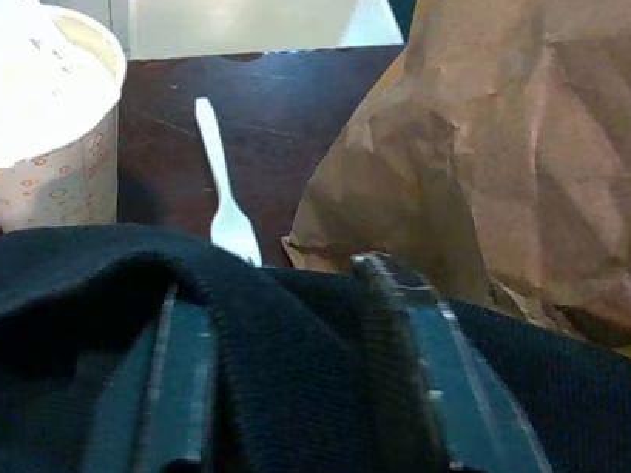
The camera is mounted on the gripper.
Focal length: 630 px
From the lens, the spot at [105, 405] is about 2.8 inches away.
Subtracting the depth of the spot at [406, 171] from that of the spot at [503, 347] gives -4.1 inches.
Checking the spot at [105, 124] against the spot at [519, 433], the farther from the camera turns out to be the spot at [105, 124].
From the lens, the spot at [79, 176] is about 11.6 inches away.
